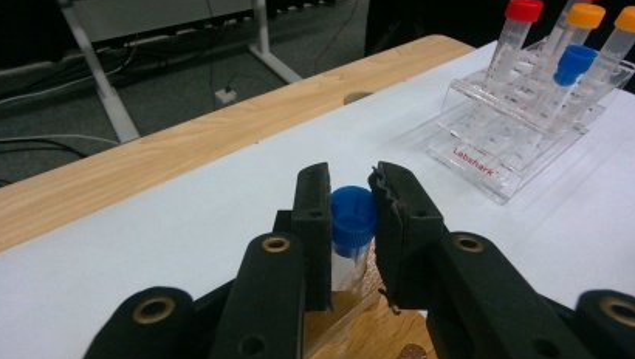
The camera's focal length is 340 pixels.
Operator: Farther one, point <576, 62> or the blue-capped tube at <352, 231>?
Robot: point <576, 62>
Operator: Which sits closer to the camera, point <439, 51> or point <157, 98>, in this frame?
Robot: point <439, 51>
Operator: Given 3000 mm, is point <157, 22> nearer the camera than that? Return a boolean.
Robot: true
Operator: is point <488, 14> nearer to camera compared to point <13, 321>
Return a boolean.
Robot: false
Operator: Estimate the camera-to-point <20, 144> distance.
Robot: 1255 mm
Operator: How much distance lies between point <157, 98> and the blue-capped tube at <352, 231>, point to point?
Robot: 1608 mm
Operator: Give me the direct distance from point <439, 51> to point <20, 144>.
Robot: 1492 mm
